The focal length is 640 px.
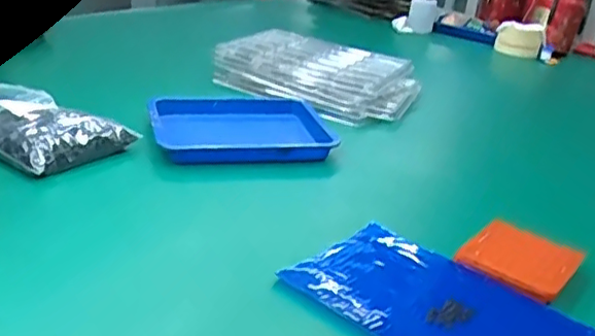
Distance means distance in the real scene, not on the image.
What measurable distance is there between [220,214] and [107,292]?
0.147 metres

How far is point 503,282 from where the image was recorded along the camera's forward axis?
54.4cm

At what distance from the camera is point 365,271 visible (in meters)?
0.549

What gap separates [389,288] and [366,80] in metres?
0.458

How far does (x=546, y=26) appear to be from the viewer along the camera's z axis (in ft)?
4.518

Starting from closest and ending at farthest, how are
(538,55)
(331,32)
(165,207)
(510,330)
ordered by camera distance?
(510,330)
(165,207)
(538,55)
(331,32)

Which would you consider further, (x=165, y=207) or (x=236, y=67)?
(x=236, y=67)

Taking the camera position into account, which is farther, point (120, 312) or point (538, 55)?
point (538, 55)

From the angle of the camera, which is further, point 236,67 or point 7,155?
point 236,67

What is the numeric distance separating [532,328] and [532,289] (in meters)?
0.042

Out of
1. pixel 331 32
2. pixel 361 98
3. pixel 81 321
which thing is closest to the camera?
pixel 81 321

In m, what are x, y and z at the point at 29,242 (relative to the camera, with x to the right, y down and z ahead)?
(-0.228, 0.063, 0.542)

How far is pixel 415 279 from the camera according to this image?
542 millimetres

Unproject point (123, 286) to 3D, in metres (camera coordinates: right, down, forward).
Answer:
(-0.134, 0.091, 0.491)

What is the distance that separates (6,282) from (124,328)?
119 millimetres

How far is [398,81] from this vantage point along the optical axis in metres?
1.036

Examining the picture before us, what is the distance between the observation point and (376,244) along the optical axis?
59.7 cm

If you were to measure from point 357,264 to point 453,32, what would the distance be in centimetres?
105.5

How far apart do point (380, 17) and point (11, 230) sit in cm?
116.7

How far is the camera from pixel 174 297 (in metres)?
0.480

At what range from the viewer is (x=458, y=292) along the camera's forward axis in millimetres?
535

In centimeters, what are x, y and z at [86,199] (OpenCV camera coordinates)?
(-20.1, 3.0, 60.9)

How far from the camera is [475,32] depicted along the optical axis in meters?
1.481
